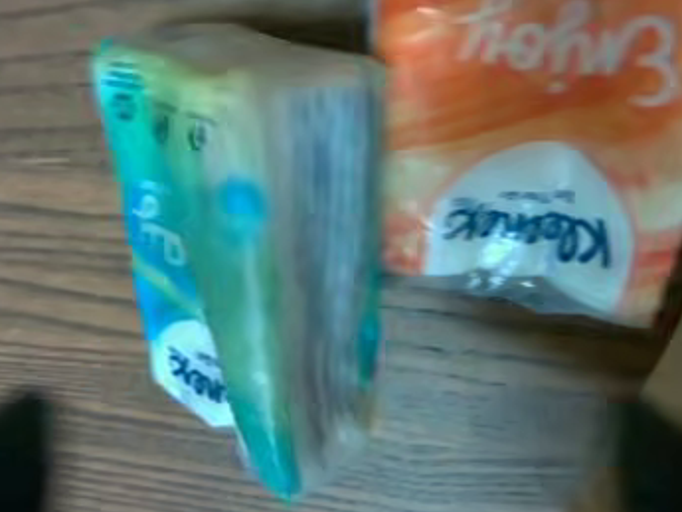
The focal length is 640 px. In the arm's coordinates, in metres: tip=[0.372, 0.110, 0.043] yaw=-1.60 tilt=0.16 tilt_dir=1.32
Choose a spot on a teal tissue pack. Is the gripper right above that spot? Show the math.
Teal tissue pack: pixel (248, 289)
Spot straight below the gripper: (361, 359)
Offset right in the picture ~ -0.017 m
Offset up in the picture ~ 0.018 m
Picture right, in the arm's axes = (cos(yaw), sin(yaw)) = (cos(-1.60), sin(-1.60)) = (-0.029, -1.000)
Picture up, in the arm's axes = (-sin(yaw), cos(yaw)) = (1.000, -0.029)
Move = offset right * picture right + offset up * picture up = -0.017 * (-0.029, -1.000) + 0.018 * (1.000, -0.029) = (0.018, 0.016) m
Target = tip + move = (0.372, 0.110) + (0.018, 0.016) = (0.390, 0.126) m
Length of the move = sqrt(0.018**2 + 0.016**2) = 0.024 m
Lined up (within 0.02 m)? 0.024 >= 0.02, so no
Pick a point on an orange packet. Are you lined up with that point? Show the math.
Orange packet: pixel (572, 52)
Spot straight below the gripper: (361, 359)
Offset right in the picture ~ 0.027 m
Offset up in the picture ~ 0.052 m
Picture right, in the arm's axes = (cos(yaw), sin(yaw)) = (cos(-1.60), sin(-1.60)) = (-0.029, -1.000)
Picture up, in the arm's axes = (-sin(yaw), cos(yaw)) = (1.000, -0.029)
Move = offset right * picture right + offset up * picture up = 0.027 * (-0.029, -1.000) + 0.052 * (1.000, -0.029) = (0.051, -0.029) m
Target = tip + move = (0.372, 0.110) + (0.051, -0.029) = (0.423, 0.081) m
Length of the move = sqrt(0.051**2 + (-0.029)**2) = 0.059 m
Lined up (within 0.02 m)? 0.059 >= 0.02, so no
